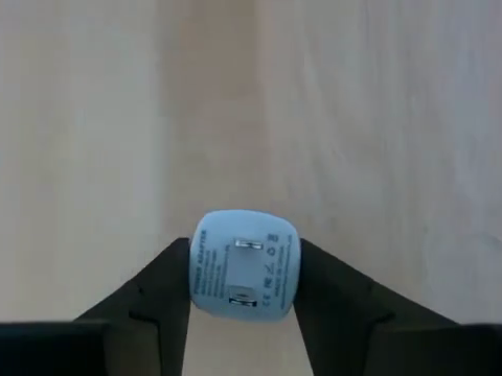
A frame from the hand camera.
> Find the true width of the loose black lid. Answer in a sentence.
The camera can't see the loose black lid from here.
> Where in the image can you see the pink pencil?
I can't tell, because I don't see any pink pencil.
